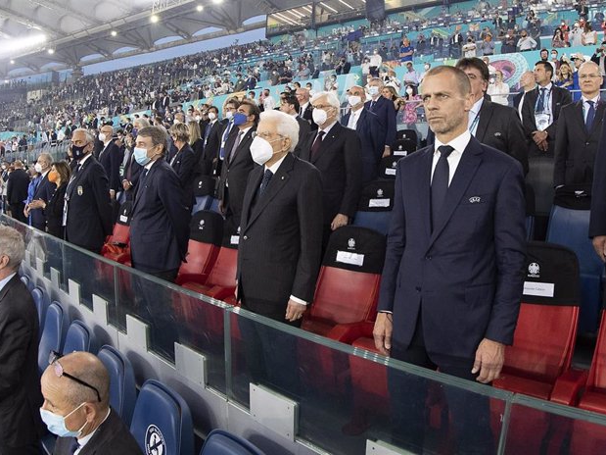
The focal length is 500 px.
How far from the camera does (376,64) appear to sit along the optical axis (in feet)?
41.7

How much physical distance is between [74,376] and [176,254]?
1449 millimetres

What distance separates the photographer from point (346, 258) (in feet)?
9.47

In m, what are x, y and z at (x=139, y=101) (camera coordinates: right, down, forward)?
(-7.58, -5.84, 23.48)

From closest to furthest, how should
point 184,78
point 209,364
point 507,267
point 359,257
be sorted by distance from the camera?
point 507,267 < point 209,364 < point 359,257 < point 184,78

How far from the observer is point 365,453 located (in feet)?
4.58

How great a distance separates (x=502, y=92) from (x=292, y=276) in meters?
5.93

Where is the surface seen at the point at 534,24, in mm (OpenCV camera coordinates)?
(5488, -4824, 11764)

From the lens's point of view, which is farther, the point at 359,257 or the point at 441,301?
the point at 359,257

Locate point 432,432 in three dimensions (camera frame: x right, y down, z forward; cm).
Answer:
(32, 52, 125)

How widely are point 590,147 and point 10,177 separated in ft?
26.2

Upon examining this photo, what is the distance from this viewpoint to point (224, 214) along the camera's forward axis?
4.23 meters

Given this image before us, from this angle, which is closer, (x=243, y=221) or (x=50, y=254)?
(x=243, y=221)

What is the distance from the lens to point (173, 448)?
5.67ft

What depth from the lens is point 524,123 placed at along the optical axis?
4.47 m

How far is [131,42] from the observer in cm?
3028

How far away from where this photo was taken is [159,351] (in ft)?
7.78

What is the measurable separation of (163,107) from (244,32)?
10454mm

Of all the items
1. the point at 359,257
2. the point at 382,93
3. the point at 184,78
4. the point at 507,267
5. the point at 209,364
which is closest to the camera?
the point at 507,267

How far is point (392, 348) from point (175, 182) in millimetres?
1794

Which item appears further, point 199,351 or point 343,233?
point 343,233

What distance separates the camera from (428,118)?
1.54m

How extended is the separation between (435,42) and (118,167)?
9506mm
